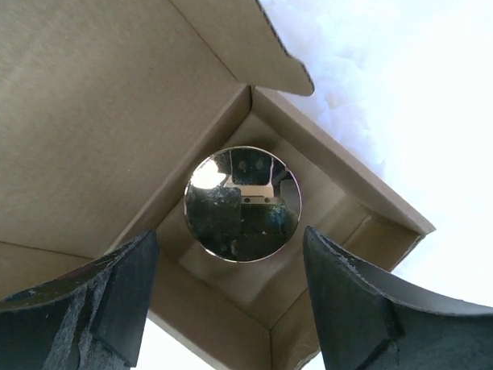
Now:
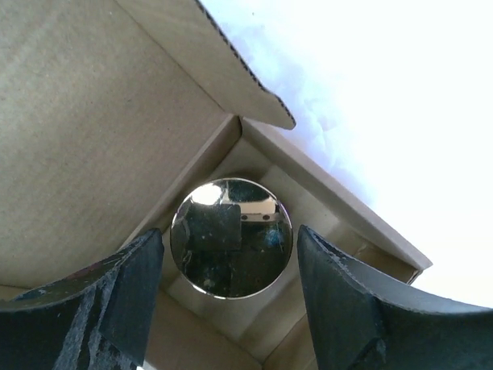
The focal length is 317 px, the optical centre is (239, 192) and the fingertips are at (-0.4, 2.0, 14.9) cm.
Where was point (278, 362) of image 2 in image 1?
[286, 327]
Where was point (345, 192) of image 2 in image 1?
[354, 159]
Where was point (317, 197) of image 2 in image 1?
[325, 171]
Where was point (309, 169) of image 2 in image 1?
[318, 137]
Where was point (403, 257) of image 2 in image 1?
[407, 223]
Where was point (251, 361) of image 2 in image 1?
[259, 326]
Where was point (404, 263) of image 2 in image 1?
[408, 229]
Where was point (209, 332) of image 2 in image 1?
[219, 298]
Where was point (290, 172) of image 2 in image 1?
[299, 144]
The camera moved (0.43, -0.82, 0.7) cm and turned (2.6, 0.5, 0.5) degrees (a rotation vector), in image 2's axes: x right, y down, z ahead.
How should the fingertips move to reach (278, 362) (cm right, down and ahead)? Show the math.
Match in image 1: (286, 327)
Lens distortion: small, but the shift is too small to rely on once the turn is undone
Estimated depth ≈ 17.9 cm
Right of the camera = (x - centre x) * depth / focal length = (278 - 239) * 17.9 / 317 = 2.2 cm
Down from the camera = (y - centre y) * depth / focal length = (362 - 192) * 17.9 / 317 = 9.6 cm
From the fingertips = (right, down, depth) - fingertips = (2.2, 9.6, 17.9) - (-0.4, 2.0, 14.9) = (2.6, 7.6, 3.0) cm
Between the fingers? no
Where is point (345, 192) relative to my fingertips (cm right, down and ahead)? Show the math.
Match in image 1: (354, 159)
Lens distortion: small
With the camera's turn undone = (354, 159) rotated by (-2.6, -0.5, -0.5) degrees = (350, 173)
Disparity in y = 173 - 192 = -19 px
Pixels from centre = 173 - 192 = -19 px
Depth = (focal length * move down - pixels from centre * move ahead) / disparity = (317 * (-0.82) - (-19) * 0.7) / (-19) = (-259.94 - (-13.3)) / (-19) = -246.64 / (-19) = 13.0 cm
Right of the camera = (x - centre x) * depth / focal length = (345 - 239) * 13.0 / 317 = 4.3 cm
Down from the camera = (y - centre y) * depth / focal length = (192 - 192) * 13.0 / 317 = 0.0 cm
From the fingertips = (right, down, depth) - fingertips = (4.3, 0.0, 13.0) - (-0.4, 2.0, 14.9) = (4.7, -2.0, -1.9) cm
Between the fingers? no
